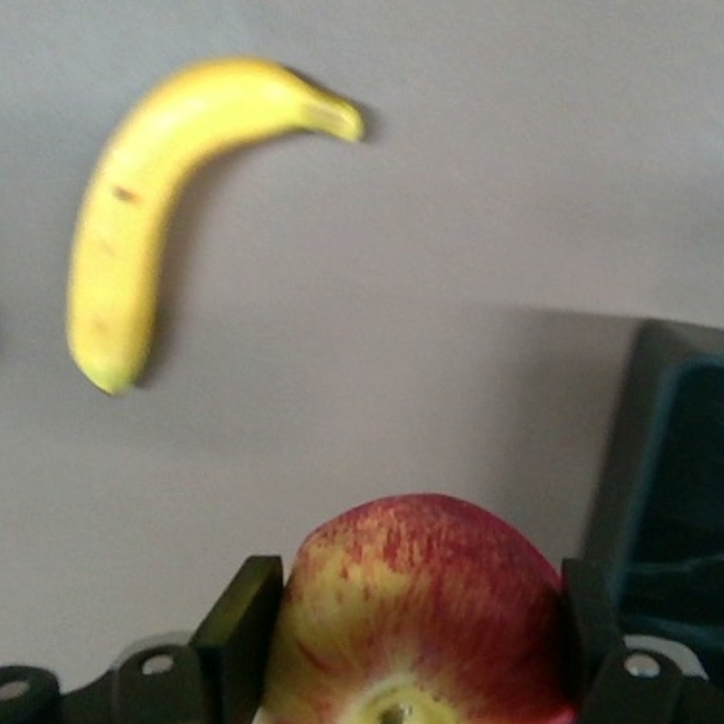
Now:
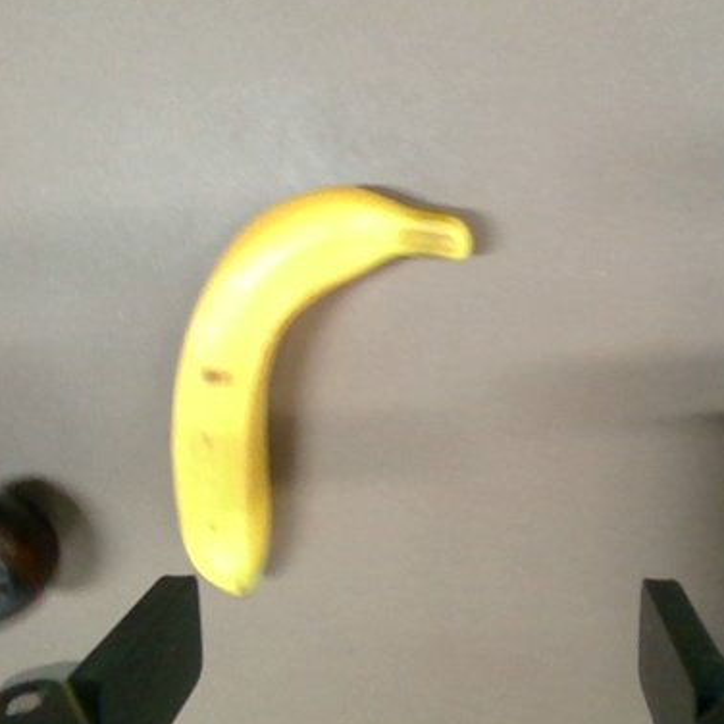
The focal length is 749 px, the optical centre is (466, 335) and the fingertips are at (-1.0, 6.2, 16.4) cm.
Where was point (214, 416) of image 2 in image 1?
[118, 229]
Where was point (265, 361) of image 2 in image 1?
[172, 193]
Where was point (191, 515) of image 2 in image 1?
[82, 313]
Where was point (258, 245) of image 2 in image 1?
[181, 94]
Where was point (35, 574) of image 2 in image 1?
out of view
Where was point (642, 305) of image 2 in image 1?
[490, 209]
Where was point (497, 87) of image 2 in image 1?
[405, 8]
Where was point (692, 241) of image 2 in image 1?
[537, 166]
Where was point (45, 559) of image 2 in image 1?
out of view
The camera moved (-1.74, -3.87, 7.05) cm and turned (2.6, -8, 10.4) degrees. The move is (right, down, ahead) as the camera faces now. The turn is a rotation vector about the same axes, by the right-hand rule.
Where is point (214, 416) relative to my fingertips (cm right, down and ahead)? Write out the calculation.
In image 1: (118, 229)
Lens distortion: small
Corrected for the turn = (118, 229) rotated by (-2.6, 8, -10.4) degrees = (229, 320)
Disparity in y = 320 - 416 = -96 px
Pixels from centre = 320 - 335 = -15 px
Depth = (focal length × move down - pixels from centre × move ahead) / disparity = (749 × (-3.87) - (-15) × 7.05) / (-96) = (-2898.63 - (-105.75)) / (-96) = -2792.88 / (-96) = 29.1 cm
Right of the camera = (x - centre x) × depth / focal length = (214 - 466) × 29.1 / 749 = -9.8 cm
Down from the camera = (y - centre y) × depth / focal length = (416 - 335) × 29.1 / 749 = 3.1 cm
Offset = (right, down, depth) - fingertips = (-9.8, 3.1, 29.1) - (-1.0, 6.2, 16.4) = (-8.8, -3.1, 12.7) cm
Would closing now pinch that exact spot? no
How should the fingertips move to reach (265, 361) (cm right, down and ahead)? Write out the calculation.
In image 1: (172, 193)
Lens distortion: small
Corrected for the turn = (172, 193) rotated by (-2.6, 8, -10.4) degrees = (272, 277)
Disparity in y = 277 - 361 = -84 px
Pixels from centre = 277 - 335 = -58 px
Depth = (focal length × move down - pixels from centre × move ahead) / disparity = (749 × (-3.87) - (-58) × 7.05) / (-84) = (-2898.63 - (-408.9)) / (-84) = -2489.73 / (-84) = 29.6 cm
Right of the camera = (x - centre x) × depth / focal length = (265 - 466) × 29.6 / 749 = -7.9 cm
Down from the camera = (y - centre y) × depth / focal length = (361 - 335) × 29.6 / 749 = 1.0 cm
Offset = (right, down, depth) - fingertips = (-7.9, 1.0, 29.6) - (-1.0, 6.2, 16.4) = (-6.9, -5.2, 13.2) cm
Would closing now pinch that exact spot? no
